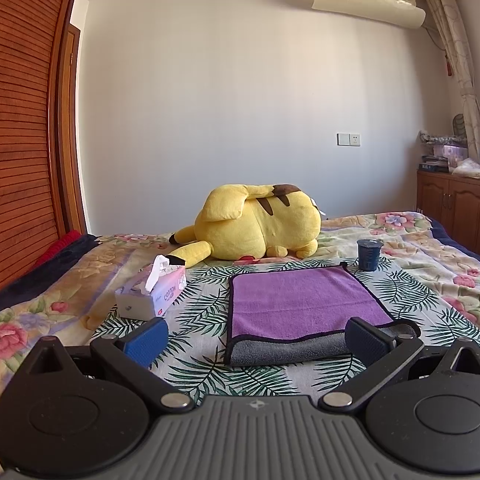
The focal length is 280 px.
If a laser pointer held at the blue cup put its dot on the yellow plush, in which direction across the image was it shining, right or left?
left
Between the yellow plush and the blue cup, which has the smaller pixel column number, counting from the image's left edge: the blue cup or the yellow plush?
the yellow plush
